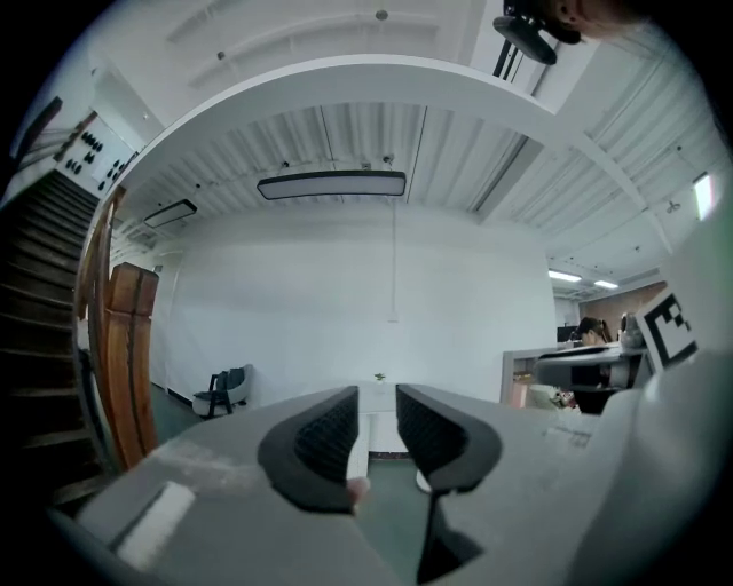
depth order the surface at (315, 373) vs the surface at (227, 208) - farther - the surface at (227, 208)
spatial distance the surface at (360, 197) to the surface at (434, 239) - 3 ft
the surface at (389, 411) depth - 4 ft
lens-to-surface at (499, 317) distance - 5 ft
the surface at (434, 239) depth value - 5 ft
